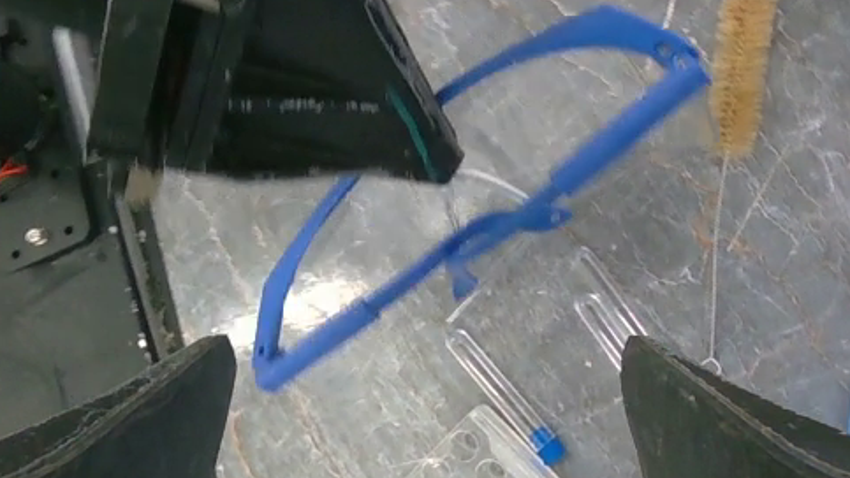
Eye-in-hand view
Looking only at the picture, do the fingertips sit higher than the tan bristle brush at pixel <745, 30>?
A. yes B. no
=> B
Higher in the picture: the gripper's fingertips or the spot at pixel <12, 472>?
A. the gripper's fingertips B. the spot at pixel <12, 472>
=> A
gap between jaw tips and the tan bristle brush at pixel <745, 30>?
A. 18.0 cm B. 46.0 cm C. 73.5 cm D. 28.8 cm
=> D
